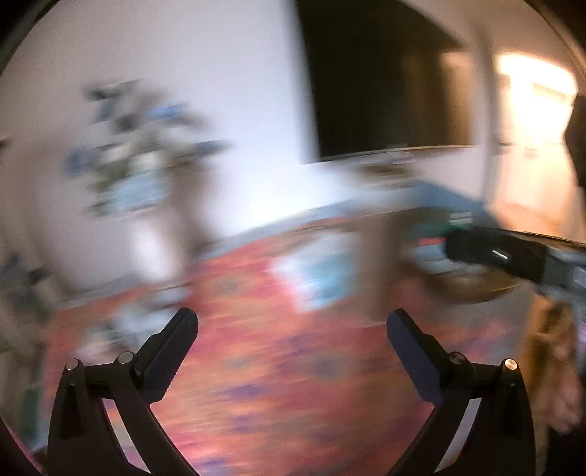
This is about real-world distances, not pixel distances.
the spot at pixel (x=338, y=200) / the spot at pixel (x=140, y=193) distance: 51 cm
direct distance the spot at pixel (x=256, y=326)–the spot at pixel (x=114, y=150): 36 cm
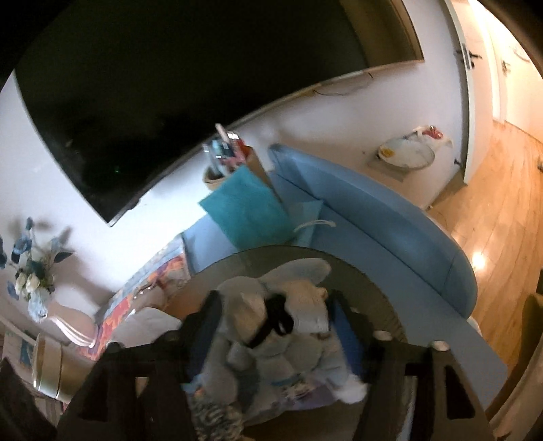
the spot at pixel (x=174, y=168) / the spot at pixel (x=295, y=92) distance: 25 cm
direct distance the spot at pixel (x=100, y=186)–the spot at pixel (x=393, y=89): 83 cm
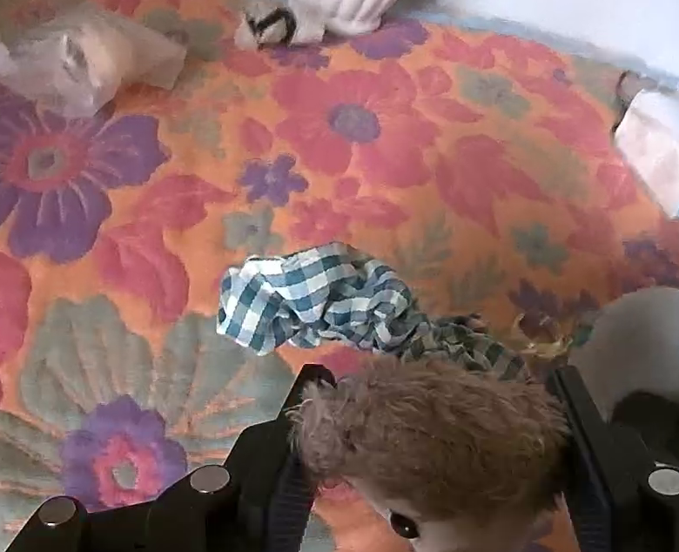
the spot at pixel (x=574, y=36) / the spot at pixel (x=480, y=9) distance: 12 cm
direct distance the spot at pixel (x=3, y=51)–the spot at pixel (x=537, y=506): 26 cm
